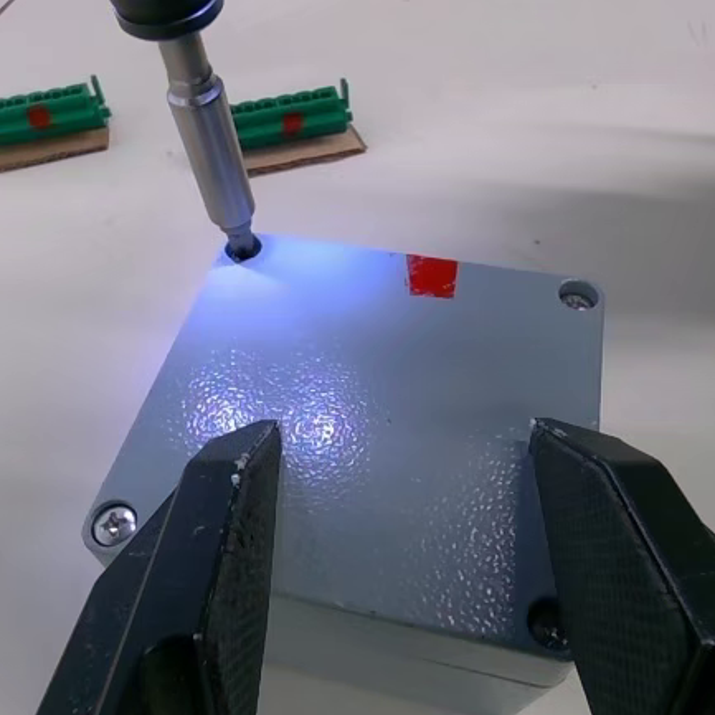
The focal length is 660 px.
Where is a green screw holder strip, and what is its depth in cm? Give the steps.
Pixel: (312, 113)
Endpoints: (288, 95), (298, 138)
Size in pixels = sqrt((298 - 288)^2 + (138 - 95)^2) = 44 px
True size: about 1.6 cm
Depth = focal length * true size / size in pixels = 660 * 1.6 / 44 = 24.0 cm
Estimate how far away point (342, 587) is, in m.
0.091
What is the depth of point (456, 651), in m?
0.091
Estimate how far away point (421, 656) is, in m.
0.096
